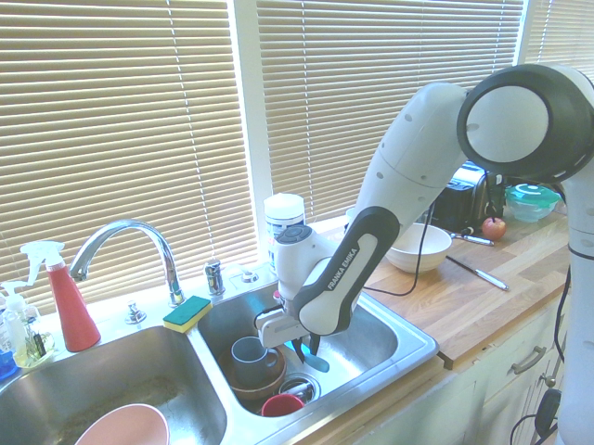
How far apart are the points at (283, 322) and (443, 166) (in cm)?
44.6
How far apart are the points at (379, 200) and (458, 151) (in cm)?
11.5
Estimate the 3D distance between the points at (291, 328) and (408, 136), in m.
0.472
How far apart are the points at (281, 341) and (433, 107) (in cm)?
54.5
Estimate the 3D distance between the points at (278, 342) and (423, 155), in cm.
49.6
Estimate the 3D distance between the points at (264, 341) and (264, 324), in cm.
4.3
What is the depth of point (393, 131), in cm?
48.6
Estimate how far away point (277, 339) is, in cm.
76.6
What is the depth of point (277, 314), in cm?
75.0
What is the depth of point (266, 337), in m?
0.750
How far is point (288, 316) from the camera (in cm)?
74.9
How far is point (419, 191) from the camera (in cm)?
49.4
